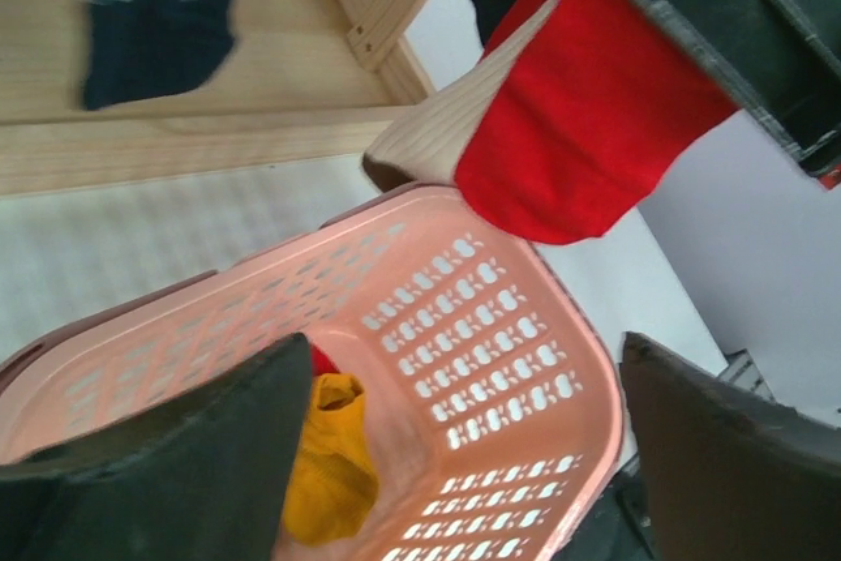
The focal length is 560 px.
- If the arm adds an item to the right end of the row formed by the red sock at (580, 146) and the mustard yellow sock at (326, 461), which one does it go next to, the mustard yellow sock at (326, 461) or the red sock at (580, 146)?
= the red sock
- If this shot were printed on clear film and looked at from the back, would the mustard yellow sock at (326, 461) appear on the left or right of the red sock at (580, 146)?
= right
